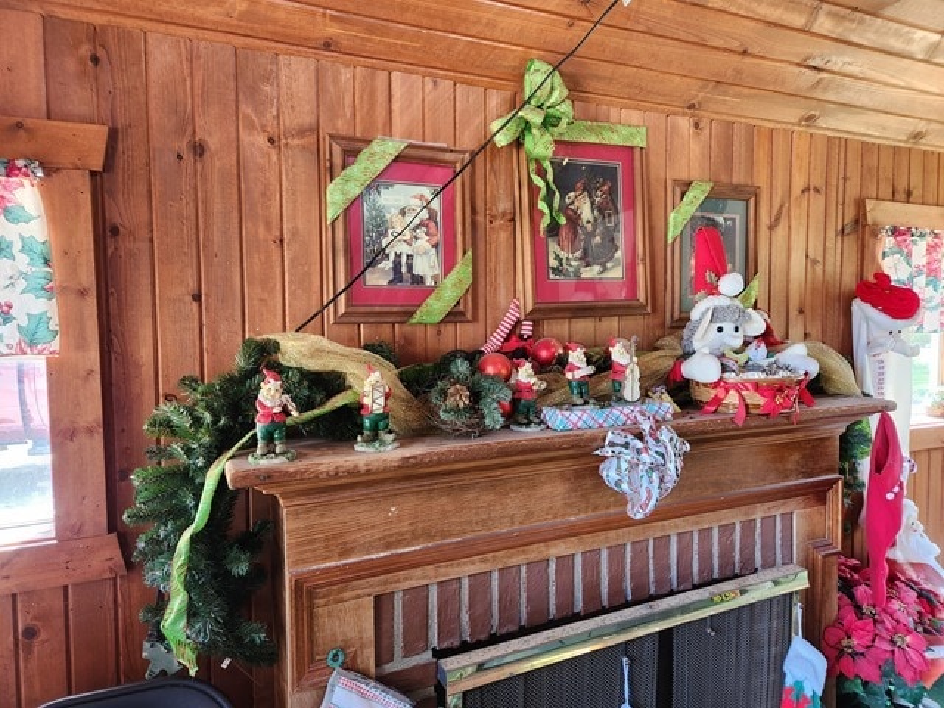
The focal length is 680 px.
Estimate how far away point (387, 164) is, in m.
1.811
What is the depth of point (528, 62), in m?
1.909
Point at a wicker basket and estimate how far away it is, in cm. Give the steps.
Pixel: (751, 393)
Opposite edges: (692, 394), (798, 393)
Span in pixels = sqrt((798 - 692)^2 + (394 - 393)^2) = 106 px
Physical span: about 28.4 cm
Depth = focal length * physical span / span in pixels = 680 * 28.4 / 106 = 182.2 cm
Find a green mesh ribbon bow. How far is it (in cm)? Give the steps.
Pixel: (552, 127)
Opposite edges: (530, 59), (564, 220)
Span in pixels = sqrt((564 - 530)^2 + (220 - 59)^2) = 165 px
Physical span: about 45.8 cm
Depth = focal length * physical span / span in pixels = 680 * 45.8 / 165 = 188.8 cm
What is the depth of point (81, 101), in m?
1.556
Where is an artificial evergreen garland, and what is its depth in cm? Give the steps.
Pixel: (183, 490)
Opposite edges: (189, 637), (248, 339)
Span in pixels = sqrt((248 - 189)^2 + (637 - 339)^2) = 304 px
Physical span: about 67.3 cm
Depth = focal length * physical span / span in pixels = 680 * 67.3 / 304 = 150.5 cm
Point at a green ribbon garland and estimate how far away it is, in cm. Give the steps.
Pixel: (199, 519)
Opposite edges: (161, 629), (350, 390)
Span in pixels = sqrt((350 - 161)^2 + (629 - 390)^2) = 305 px
Physical span: about 62.5 cm
Depth = focal length * physical span / span in pixels = 680 * 62.5 / 305 = 139.3 cm
